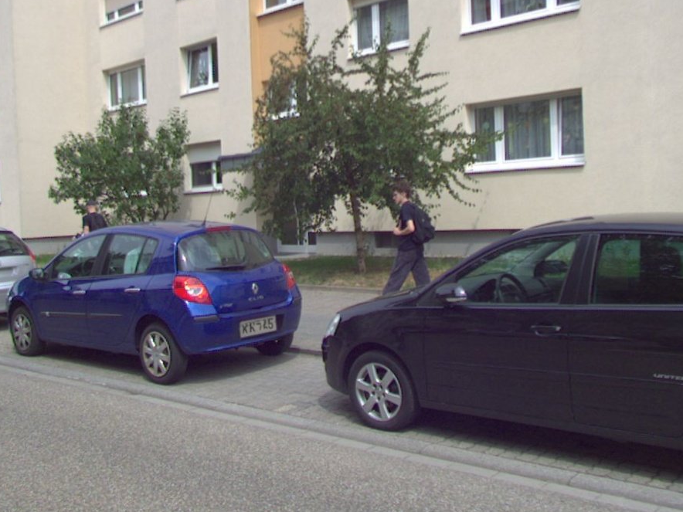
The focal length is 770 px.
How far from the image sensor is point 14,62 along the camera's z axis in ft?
77.2

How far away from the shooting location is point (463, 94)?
1580 centimetres

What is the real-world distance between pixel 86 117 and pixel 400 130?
16.0 metres

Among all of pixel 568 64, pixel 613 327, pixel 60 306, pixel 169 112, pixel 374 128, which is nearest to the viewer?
pixel 613 327

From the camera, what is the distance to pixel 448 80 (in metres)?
16.0

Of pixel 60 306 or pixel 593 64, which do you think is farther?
pixel 593 64

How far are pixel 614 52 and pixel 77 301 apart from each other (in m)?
10.3

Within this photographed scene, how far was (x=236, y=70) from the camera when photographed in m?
20.3

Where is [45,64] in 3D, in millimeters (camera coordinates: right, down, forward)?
(-9691, -6080, 24337)

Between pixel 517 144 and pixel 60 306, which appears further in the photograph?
pixel 517 144

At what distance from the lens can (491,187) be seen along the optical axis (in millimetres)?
15528

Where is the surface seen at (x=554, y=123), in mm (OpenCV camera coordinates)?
(4012, -2461, 14823)

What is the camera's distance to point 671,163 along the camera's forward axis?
13.3 meters

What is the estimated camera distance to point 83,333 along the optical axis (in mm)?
7910

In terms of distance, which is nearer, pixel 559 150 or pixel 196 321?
pixel 196 321

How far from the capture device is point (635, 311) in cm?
440

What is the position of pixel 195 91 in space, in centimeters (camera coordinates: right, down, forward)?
(-423, -462, 2183)

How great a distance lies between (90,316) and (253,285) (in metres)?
1.72

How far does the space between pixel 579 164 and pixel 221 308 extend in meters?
9.28

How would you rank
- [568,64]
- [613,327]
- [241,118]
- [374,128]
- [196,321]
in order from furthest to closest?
[241,118] → [568,64] → [374,128] → [196,321] → [613,327]

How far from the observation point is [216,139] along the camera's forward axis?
2096cm

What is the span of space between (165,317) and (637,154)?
9673 millimetres

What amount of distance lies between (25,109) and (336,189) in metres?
14.2
